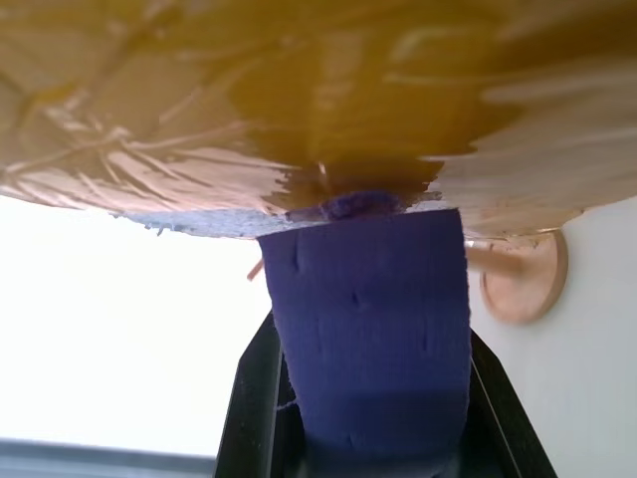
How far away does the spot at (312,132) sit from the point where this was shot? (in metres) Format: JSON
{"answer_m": 0.046}
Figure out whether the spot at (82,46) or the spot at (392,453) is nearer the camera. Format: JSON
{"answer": "spot at (82,46)"}
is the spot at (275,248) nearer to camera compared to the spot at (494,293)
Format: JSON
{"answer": true}
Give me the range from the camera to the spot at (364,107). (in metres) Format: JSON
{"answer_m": 0.042}
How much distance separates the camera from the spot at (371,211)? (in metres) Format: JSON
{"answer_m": 0.058}
